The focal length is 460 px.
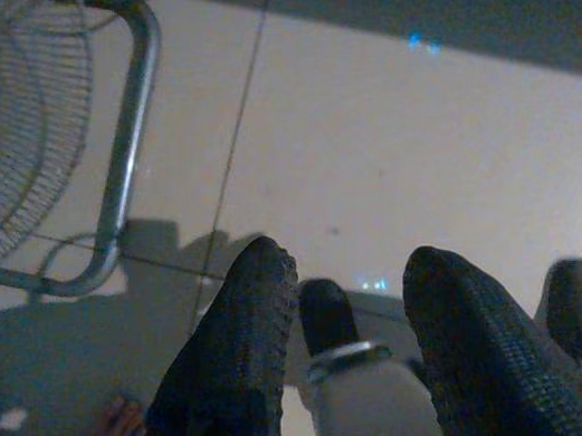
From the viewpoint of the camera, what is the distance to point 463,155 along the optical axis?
0.600 m

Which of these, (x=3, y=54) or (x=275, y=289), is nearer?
(x=275, y=289)

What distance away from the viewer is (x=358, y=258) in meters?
0.620

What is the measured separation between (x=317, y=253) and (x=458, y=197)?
20.5 cm

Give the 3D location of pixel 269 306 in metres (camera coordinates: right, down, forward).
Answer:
(-0.004, 0.015, 0.079)

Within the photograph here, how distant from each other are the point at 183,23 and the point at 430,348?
0.643m

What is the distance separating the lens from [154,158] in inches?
25.36

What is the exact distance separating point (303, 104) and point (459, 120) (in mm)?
212

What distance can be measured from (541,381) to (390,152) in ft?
1.881

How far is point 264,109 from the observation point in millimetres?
632

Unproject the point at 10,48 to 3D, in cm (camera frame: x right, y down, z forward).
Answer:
(-35.4, -21.4, 59.1)

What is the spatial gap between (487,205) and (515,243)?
0.064 metres

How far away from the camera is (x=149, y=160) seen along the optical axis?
64.4cm

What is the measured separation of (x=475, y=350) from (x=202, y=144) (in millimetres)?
604

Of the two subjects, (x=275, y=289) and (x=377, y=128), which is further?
(x=377, y=128)

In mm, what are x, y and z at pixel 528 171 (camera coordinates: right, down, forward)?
(318, -63, 591)

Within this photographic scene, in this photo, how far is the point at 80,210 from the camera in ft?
2.087

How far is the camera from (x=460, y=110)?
1.965 feet

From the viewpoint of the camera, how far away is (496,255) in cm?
59.7

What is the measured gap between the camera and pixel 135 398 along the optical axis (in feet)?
2.135
